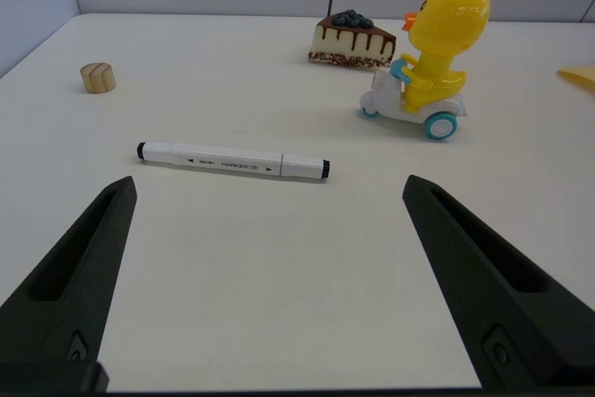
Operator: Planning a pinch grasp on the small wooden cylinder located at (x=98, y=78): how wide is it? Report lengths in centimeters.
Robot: ~3.3 centimeters
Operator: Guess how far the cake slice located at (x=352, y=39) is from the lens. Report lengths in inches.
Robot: ~15.9 inches
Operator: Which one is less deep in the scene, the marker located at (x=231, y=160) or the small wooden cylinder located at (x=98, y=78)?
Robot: The marker
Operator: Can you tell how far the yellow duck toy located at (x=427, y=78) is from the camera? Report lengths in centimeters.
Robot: ~29.4 centimeters
